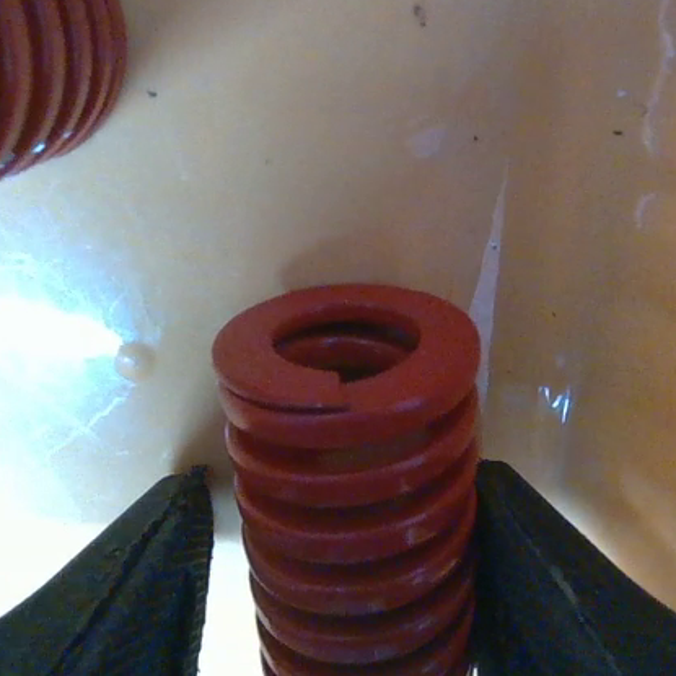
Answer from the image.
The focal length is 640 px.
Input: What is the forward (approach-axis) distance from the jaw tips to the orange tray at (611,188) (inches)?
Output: 0.3 inches
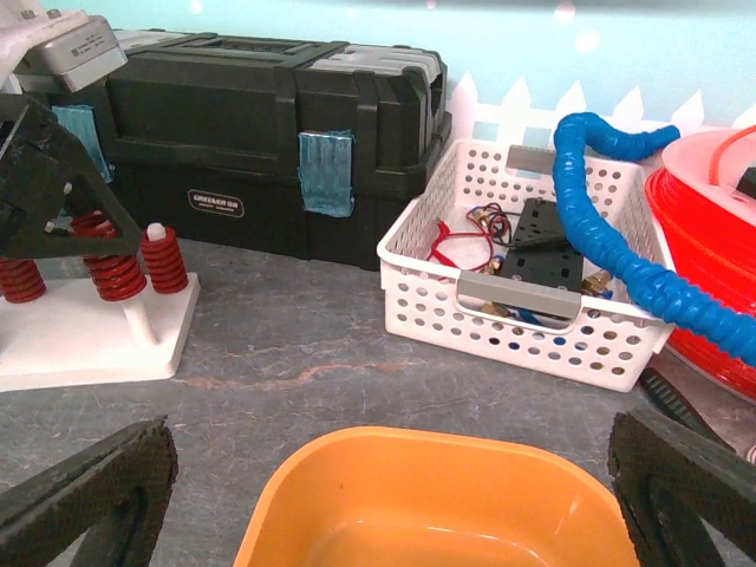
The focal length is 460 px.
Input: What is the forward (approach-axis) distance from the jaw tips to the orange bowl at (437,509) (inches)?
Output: 3.6 inches
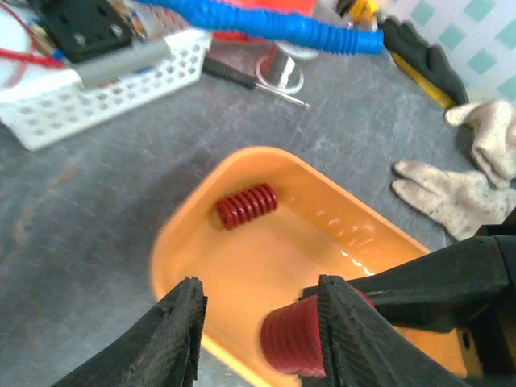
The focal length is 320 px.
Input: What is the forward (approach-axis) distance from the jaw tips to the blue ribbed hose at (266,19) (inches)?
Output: 10.6 inches
